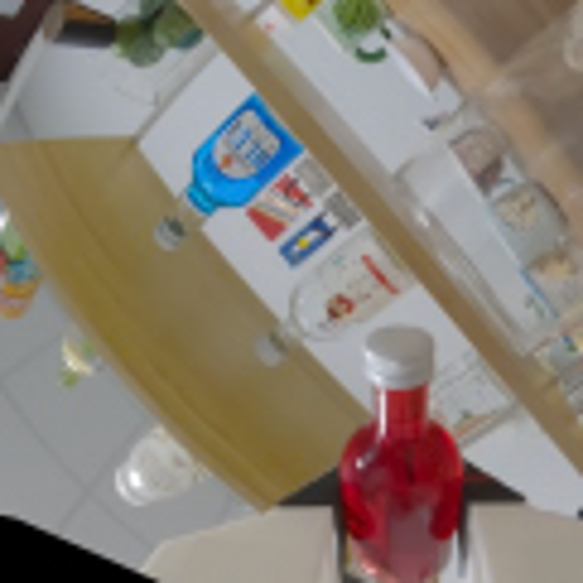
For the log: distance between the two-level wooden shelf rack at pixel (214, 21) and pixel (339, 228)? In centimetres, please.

190.9

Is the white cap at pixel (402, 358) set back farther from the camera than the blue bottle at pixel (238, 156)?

Nope

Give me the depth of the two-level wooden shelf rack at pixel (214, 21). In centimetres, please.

15.7

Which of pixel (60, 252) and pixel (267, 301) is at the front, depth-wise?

pixel (60, 252)

